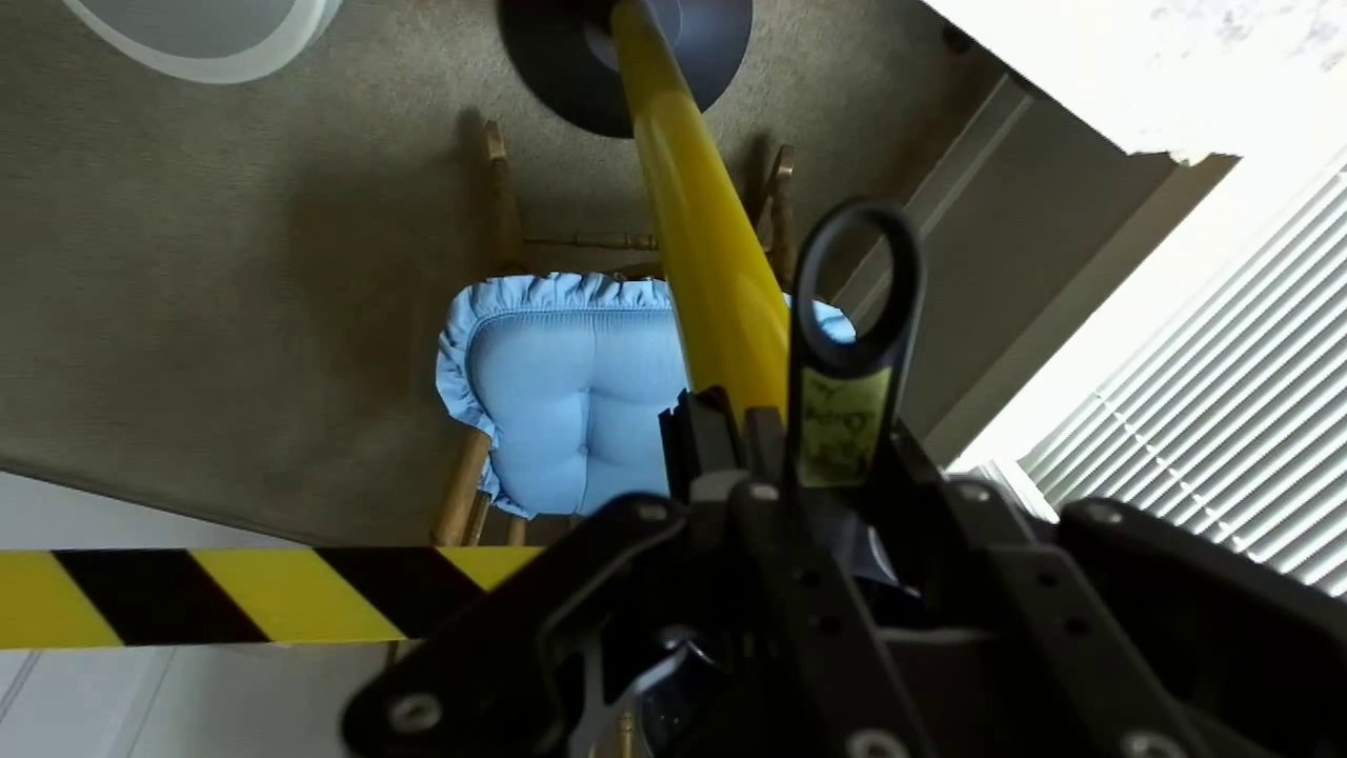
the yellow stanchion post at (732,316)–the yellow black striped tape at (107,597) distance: 286 millimetres
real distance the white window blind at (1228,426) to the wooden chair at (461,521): 827 millimetres
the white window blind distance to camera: 825 millimetres
